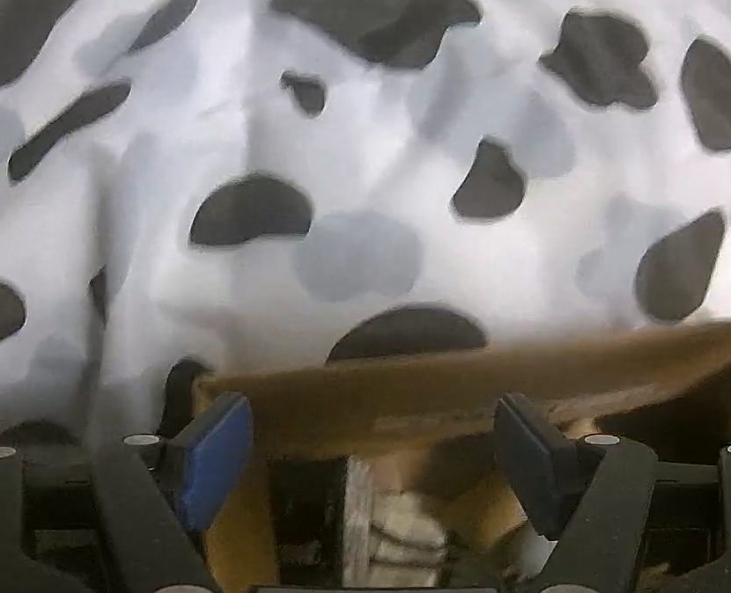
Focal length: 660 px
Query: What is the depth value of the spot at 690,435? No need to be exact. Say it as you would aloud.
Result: Thirty-one centimetres
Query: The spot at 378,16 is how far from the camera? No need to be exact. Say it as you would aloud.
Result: Thirty-one centimetres
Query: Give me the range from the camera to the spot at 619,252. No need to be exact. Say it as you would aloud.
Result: Twenty-eight centimetres
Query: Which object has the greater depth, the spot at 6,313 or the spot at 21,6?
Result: The spot at 21,6
